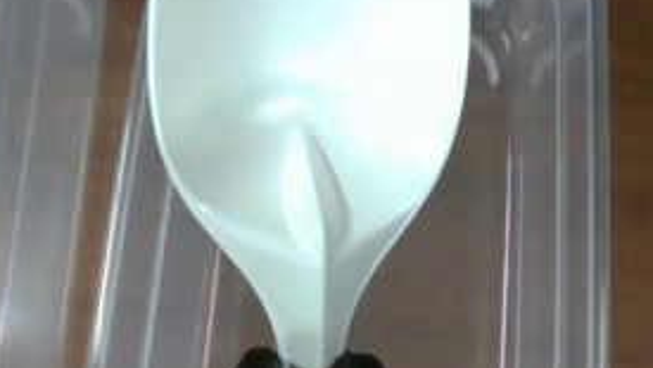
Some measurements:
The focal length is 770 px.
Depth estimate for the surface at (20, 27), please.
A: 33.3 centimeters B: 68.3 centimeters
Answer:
A
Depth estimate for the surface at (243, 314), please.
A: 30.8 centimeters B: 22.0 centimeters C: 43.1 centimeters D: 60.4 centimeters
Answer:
A
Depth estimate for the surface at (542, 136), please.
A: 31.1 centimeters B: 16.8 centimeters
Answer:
A
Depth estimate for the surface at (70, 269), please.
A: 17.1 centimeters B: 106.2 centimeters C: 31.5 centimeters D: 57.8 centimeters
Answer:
C
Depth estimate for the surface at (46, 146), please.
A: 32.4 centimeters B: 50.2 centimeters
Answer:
A
